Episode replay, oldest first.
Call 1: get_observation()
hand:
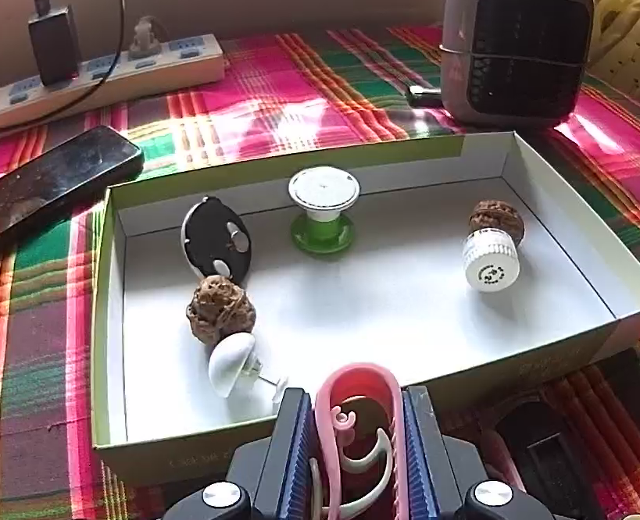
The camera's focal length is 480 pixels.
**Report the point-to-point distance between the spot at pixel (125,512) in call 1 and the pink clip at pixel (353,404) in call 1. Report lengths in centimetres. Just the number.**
10.7

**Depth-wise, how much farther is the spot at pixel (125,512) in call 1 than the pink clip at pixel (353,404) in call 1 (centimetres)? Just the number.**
3.7

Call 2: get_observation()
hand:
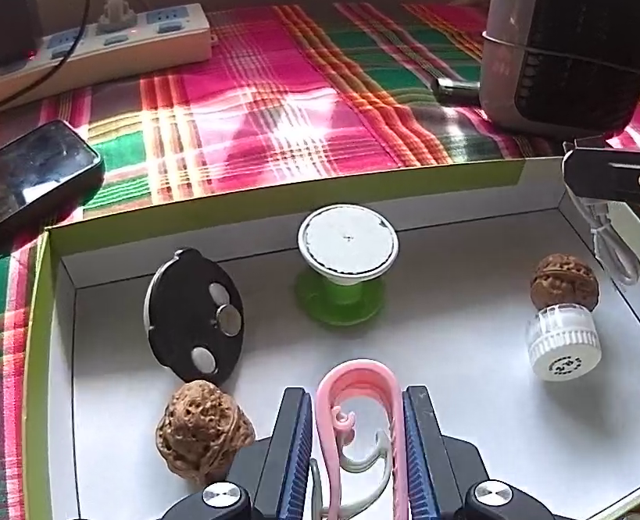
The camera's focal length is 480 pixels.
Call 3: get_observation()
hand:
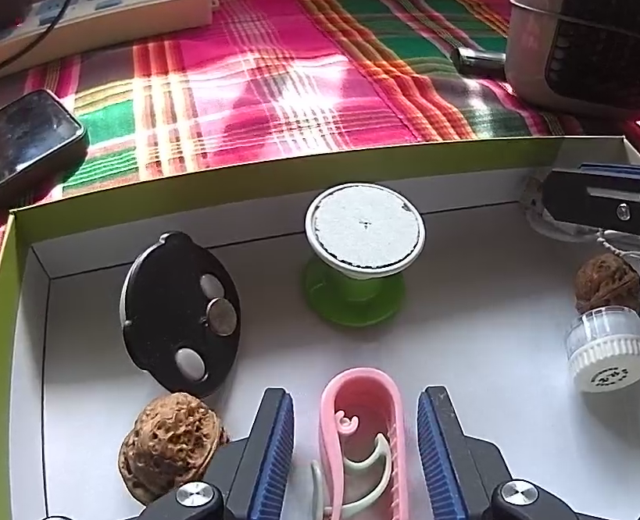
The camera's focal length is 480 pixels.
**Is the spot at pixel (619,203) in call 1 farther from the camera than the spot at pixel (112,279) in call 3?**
yes

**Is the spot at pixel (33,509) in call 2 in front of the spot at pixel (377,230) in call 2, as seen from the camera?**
yes

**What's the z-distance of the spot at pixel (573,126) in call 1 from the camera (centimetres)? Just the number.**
37.5

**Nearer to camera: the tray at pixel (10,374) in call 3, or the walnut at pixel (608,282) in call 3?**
tray

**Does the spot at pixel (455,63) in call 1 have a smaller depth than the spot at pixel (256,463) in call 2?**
no

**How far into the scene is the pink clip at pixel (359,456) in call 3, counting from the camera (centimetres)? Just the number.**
11.5

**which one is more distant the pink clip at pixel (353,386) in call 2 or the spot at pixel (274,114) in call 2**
spot at pixel (274,114) in call 2

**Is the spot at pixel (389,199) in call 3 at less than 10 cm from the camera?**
no

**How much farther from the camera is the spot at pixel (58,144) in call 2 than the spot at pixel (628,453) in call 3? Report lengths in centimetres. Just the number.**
11.3

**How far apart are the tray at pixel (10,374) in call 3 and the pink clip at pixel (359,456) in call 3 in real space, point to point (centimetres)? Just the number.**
9.8

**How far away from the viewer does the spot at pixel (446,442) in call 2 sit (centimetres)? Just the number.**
9.1

